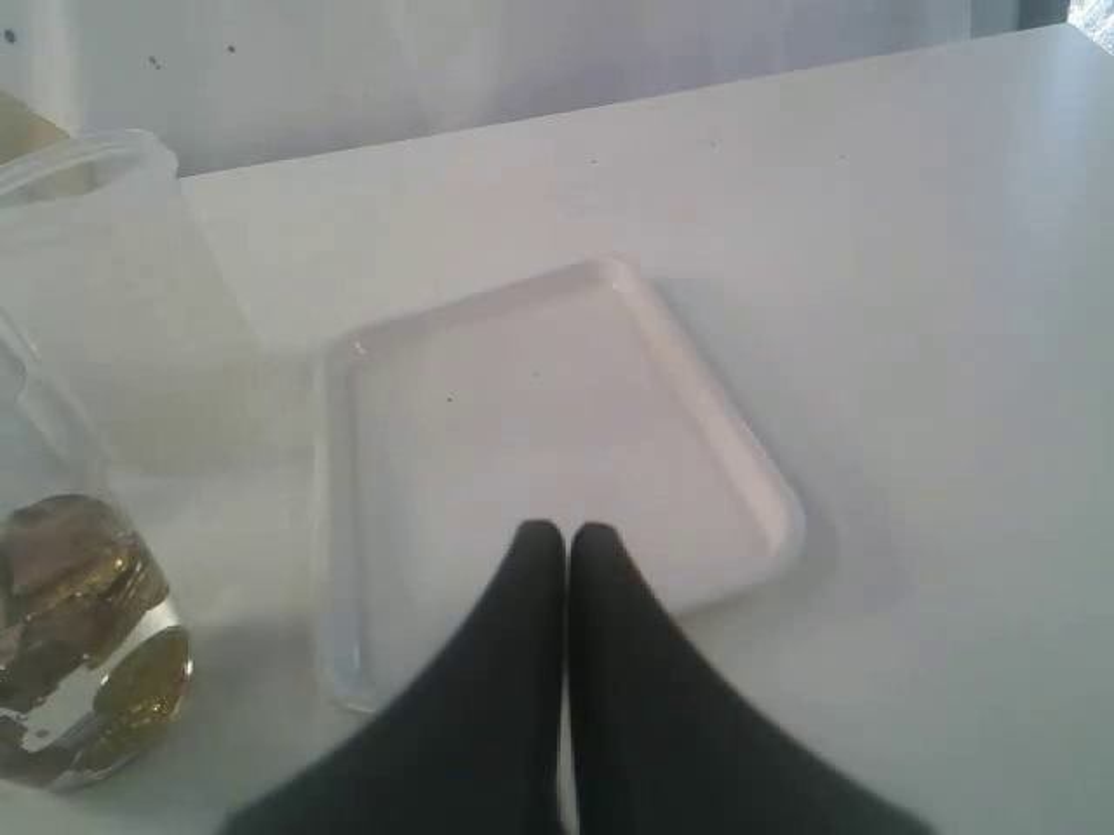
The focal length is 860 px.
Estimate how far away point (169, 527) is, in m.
0.40
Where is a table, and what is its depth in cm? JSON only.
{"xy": [921, 261], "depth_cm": 46.1}
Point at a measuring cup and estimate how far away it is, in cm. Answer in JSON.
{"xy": [79, 654], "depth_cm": 29.1}
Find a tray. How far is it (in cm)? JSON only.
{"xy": [521, 400], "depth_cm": 42.7}
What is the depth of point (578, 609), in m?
0.10
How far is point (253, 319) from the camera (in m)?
0.52
